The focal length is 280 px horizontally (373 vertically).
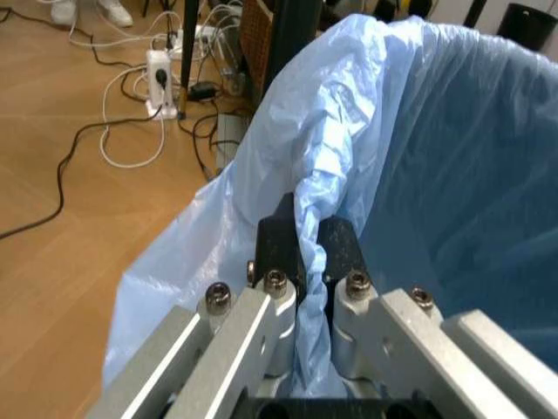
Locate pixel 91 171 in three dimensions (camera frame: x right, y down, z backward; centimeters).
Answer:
(-51.7, -8.0, -78.1)

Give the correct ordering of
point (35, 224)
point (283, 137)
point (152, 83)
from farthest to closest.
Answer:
point (152, 83) > point (35, 224) > point (283, 137)

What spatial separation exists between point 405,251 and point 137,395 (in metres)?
0.206

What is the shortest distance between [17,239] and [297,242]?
77.6 cm

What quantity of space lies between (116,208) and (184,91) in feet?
1.334

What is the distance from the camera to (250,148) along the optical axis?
140 millimetres

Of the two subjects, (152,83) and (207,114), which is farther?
(207,114)

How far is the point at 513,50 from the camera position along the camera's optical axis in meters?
0.157

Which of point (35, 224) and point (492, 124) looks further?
point (35, 224)

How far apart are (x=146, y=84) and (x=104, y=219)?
22.95 inches

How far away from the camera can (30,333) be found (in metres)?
0.515

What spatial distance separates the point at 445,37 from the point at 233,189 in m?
0.130

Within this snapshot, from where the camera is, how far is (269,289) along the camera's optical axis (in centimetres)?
9.1

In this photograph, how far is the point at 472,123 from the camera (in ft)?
0.578

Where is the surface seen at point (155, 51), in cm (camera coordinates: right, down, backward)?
(-40.5, -39.5, -93.6)

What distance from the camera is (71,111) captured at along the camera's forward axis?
920 millimetres

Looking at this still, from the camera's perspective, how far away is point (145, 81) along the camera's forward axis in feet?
3.693

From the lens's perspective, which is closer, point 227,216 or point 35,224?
point 227,216

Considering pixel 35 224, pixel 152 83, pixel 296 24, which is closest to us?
pixel 296 24

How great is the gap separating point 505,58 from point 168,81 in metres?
0.980

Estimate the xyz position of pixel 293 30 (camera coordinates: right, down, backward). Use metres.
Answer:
(0.016, -0.136, -0.285)

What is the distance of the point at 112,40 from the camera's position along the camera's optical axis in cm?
128.8

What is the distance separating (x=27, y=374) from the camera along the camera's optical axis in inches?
18.78
